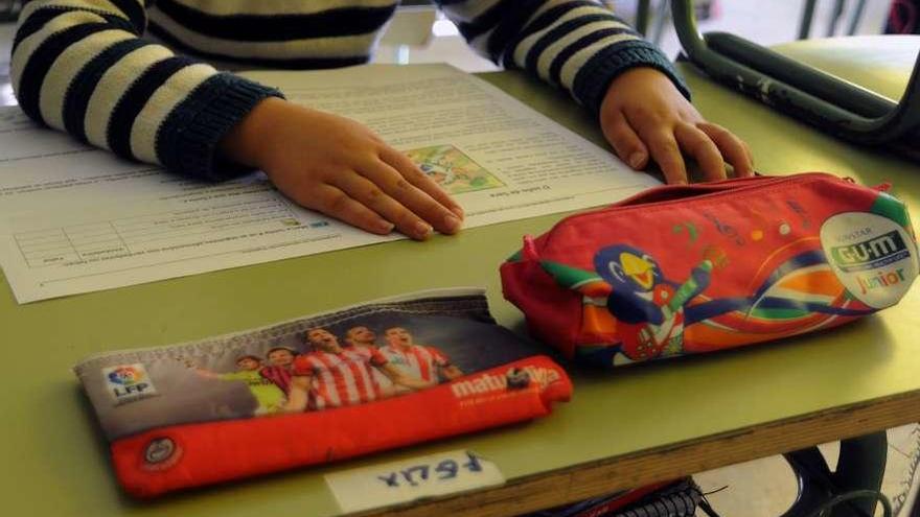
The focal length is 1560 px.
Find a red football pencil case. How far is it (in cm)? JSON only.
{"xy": [314, 390], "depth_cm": 66.3}
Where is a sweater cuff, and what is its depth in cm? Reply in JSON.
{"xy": [208, 126], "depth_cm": 89.4}
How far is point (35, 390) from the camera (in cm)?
68.9
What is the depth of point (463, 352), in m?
0.695
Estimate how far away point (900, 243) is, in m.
0.760
